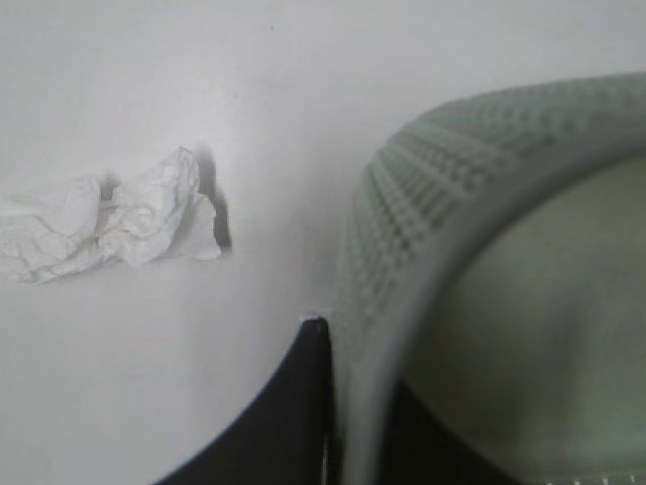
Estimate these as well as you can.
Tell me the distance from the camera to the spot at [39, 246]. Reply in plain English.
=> Along the camera's viewing axis, the spot at [39, 246] is 7.4 inches out.
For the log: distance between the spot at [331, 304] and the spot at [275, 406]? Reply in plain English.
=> Measured in 3D, the distance from the spot at [331, 304] to the spot at [275, 406] is 5.6 inches.
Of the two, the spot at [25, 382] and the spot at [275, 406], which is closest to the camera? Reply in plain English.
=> Depth-wise, of the spot at [25, 382] and the spot at [275, 406], the nearer is the spot at [275, 406].
